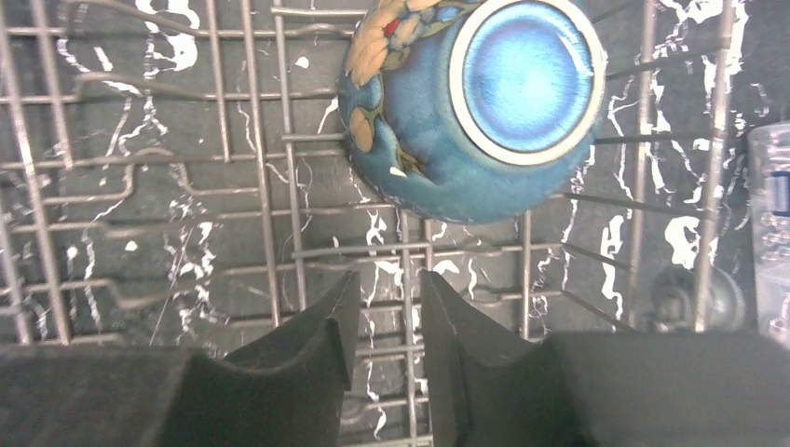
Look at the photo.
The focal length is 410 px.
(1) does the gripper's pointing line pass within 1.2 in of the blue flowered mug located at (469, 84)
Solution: nope
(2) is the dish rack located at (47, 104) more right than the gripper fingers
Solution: nope
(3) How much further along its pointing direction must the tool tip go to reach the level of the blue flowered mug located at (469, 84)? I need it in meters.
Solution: 0.041 m
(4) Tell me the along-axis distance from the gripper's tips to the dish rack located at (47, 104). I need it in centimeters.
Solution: 8.1 cm
